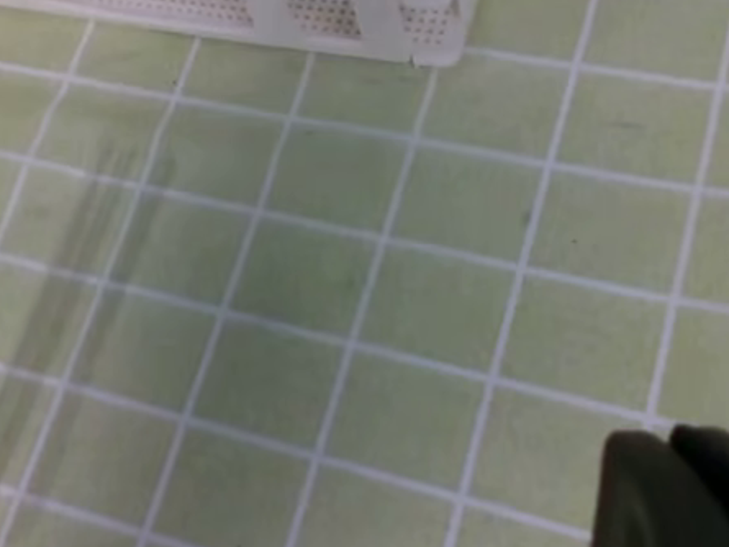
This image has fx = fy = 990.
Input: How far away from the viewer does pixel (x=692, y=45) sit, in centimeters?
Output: 35.2 cm
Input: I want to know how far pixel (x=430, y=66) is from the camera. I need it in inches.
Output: 14.3 in
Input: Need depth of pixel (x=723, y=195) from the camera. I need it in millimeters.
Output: 331 mm
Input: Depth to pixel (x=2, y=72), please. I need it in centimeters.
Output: 38.9 cm
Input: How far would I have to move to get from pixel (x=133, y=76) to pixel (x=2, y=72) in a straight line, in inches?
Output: 2.2 in
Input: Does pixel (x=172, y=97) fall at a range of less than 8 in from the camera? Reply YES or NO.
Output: NO
